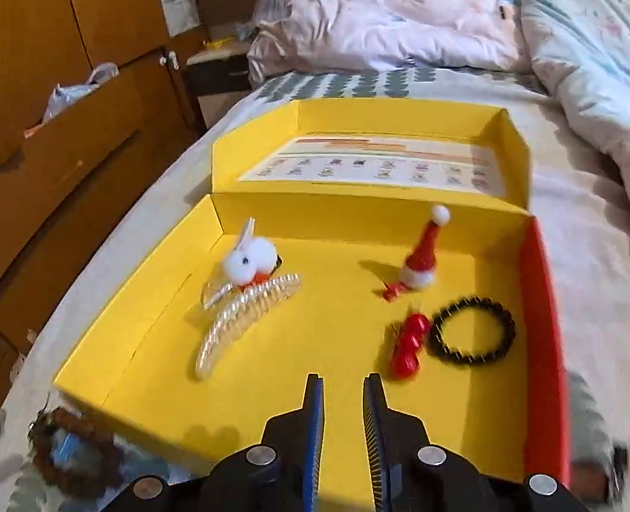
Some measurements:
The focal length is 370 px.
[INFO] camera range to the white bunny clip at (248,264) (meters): 0.299
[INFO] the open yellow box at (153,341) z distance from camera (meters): 0.303
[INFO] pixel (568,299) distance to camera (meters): 0.264
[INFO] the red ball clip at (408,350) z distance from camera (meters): 0.231
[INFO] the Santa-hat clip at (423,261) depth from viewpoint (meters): 0.279
